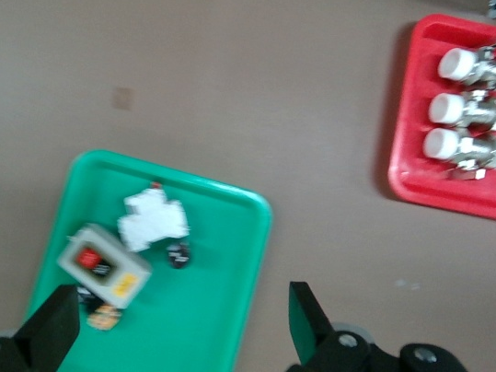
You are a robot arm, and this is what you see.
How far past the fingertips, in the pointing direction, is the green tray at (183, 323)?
About 0.296 m, forward only.
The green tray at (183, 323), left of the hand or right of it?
Left.
